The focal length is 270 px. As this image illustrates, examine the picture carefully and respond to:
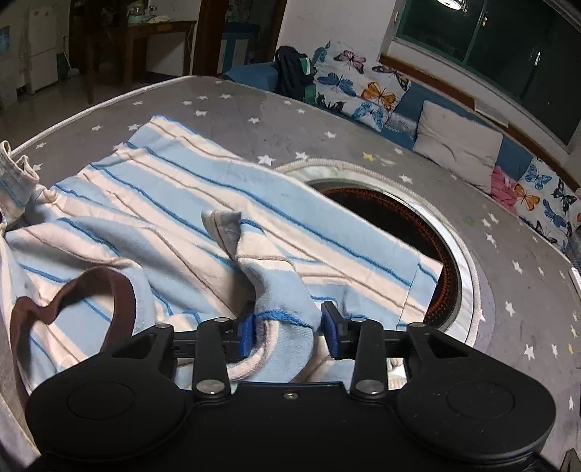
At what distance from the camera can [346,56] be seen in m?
1.420

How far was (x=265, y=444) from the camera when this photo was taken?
43 millimetres

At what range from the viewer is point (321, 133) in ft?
1.521

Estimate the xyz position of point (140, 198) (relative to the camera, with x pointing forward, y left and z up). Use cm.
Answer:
(25.0, 15.9, 4.7)

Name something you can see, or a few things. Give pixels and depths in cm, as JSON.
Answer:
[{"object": "wooden table", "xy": [155, 28], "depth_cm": 144.4}]

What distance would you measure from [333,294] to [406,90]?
1.725 meters

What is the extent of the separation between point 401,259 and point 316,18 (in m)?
2.080

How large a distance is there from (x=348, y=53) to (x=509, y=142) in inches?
48.23

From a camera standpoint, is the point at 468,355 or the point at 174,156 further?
the point at 174,156

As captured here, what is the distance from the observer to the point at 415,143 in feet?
4.832

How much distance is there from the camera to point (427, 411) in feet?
0.154

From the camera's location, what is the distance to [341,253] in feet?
0.836

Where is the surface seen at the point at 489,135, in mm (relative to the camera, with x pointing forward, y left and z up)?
(1310, -1264, 690)

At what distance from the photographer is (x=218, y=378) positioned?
2.43 inches

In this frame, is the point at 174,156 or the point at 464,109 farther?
the point at 464,109

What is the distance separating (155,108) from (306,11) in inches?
72.28

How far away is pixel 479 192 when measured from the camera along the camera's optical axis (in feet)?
1.601

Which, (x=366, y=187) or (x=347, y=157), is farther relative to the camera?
(x=347, y=157)
